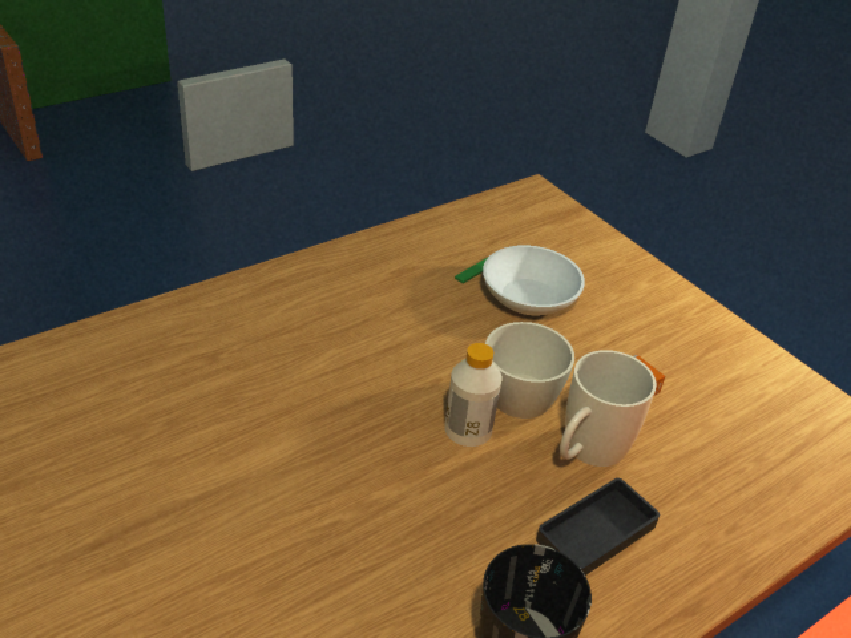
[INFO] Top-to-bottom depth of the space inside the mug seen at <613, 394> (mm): 102 millimetres
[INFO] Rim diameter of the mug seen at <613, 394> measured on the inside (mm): 86 millimetres
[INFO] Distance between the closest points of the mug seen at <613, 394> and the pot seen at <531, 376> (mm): 12 millimetres
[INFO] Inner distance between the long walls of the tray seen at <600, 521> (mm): 59 millimetres
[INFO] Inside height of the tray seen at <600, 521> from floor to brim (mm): 17 millimetres
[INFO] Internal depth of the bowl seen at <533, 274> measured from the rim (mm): 38 millimetres
